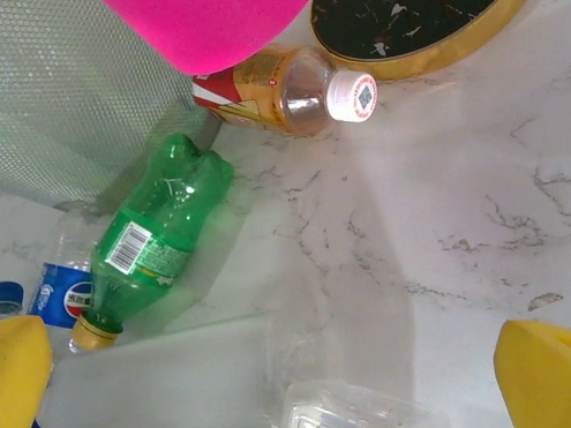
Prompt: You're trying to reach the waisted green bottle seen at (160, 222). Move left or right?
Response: left

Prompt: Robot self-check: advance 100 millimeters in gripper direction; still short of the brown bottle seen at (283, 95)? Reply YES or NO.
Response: YES

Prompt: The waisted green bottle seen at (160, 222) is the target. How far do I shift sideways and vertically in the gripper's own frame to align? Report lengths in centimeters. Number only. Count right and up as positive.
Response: -7.5, -8.8

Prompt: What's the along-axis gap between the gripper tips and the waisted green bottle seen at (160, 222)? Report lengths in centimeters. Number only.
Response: 19.0

